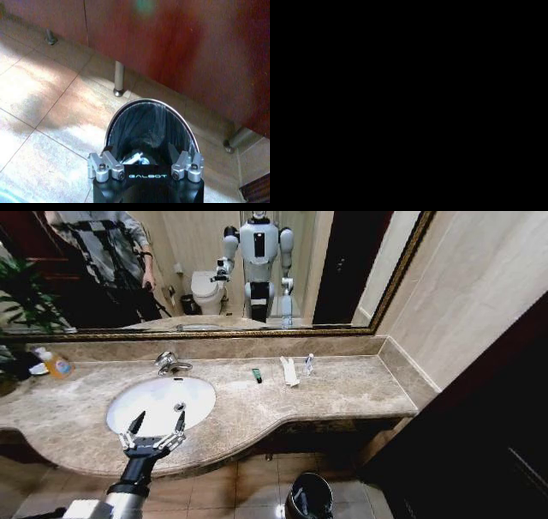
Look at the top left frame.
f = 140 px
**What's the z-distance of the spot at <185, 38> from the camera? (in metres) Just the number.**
0.455

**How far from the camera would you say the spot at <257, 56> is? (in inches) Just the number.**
16.0

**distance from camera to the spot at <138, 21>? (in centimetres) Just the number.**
48.1

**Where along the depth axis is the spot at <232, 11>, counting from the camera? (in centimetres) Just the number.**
37.3

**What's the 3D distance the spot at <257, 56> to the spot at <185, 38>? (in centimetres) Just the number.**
21.3

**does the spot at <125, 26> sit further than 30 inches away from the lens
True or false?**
false

